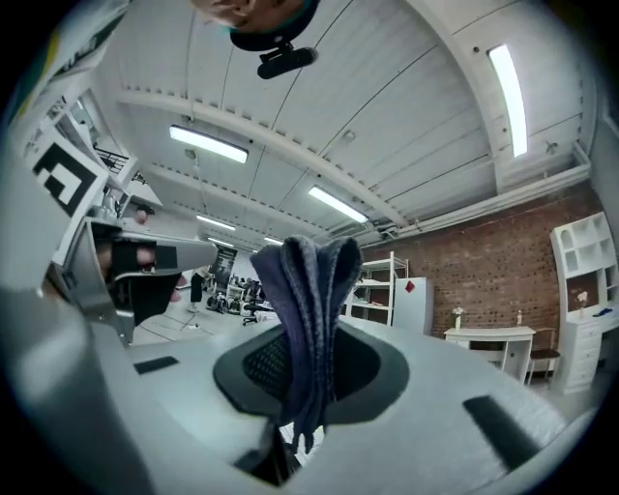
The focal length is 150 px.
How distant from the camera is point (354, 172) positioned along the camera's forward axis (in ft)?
6.793

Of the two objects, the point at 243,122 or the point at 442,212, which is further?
the point at 442,212

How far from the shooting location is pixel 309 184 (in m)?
2.518

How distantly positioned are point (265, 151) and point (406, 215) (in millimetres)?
2966

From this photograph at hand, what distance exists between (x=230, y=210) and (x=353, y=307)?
440.3 cm

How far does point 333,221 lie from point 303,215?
0.783 meters

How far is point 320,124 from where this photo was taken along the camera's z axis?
56.66 inches

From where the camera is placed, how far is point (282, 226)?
174.62 inches

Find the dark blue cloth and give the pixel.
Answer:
(307, 290)

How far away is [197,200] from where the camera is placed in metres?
3.605

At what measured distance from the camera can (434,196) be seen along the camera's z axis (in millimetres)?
2047

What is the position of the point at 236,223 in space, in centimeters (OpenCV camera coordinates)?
(-258.8, -69.7, 472.0)

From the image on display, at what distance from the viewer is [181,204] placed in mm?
3946

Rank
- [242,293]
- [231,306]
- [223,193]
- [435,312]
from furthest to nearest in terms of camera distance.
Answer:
[242,293], [231,306], [223,193], [435,312]

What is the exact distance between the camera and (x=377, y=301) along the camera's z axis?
3.094 m

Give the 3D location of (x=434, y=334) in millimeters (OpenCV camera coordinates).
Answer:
(2192, 1599, 1857)

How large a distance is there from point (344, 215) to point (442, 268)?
229.0 centimetres

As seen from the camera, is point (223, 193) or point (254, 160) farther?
point (223, 193)
